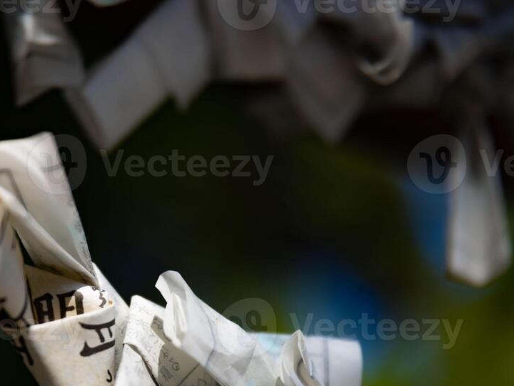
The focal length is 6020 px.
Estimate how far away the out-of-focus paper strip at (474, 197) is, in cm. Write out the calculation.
Endpoints: (478, 109), (478, 286)
True size ~ 4.1 cm
Apparent size = 286 - 109 = 177 px
Distance = focal length * true size / apparent size = 6020 * 4.1 / 177 = 139.4 cm
